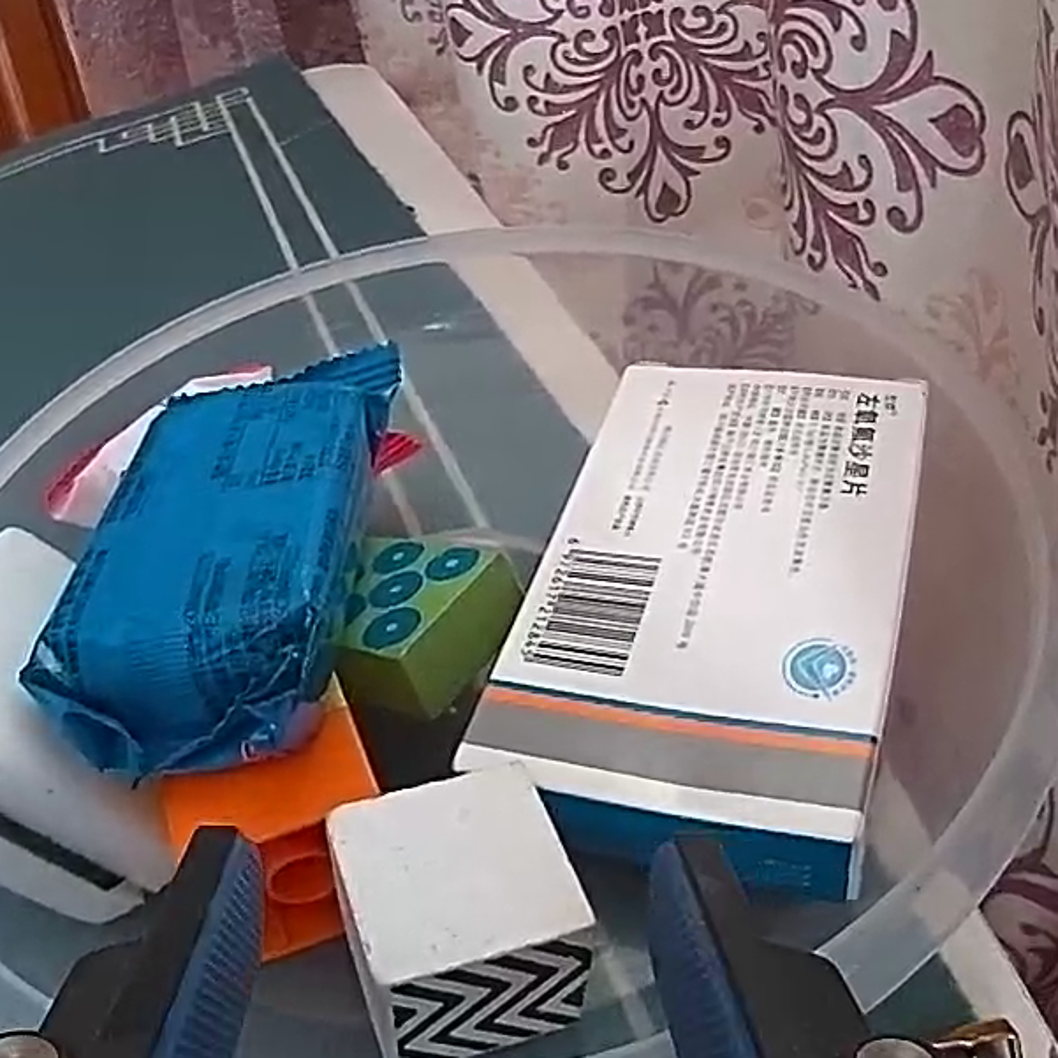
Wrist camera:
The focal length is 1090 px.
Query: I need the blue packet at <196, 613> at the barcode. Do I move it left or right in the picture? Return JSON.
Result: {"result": "right"}
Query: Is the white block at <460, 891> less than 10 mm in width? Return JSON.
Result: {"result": false}
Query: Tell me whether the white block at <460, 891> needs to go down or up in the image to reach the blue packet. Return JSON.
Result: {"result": "up"}
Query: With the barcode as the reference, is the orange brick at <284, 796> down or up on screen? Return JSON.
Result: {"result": "down"}
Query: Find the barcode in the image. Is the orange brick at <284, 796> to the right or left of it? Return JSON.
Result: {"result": "left"}
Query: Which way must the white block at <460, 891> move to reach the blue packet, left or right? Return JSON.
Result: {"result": "left"}
